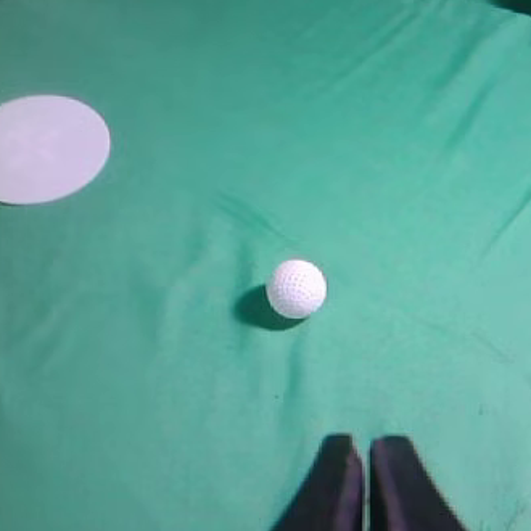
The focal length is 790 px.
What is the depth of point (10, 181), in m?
0.639
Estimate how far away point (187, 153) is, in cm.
66.4
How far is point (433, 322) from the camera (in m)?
0.537
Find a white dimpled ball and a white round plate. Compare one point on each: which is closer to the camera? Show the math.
White dimpled ball: at (295, 290), depth ≈ 51.6 cm
White round plate: at (34, 150), depth ≈ 66.0 cm
Depths: 51.6 < 66.0
Answer: white dimpled ball
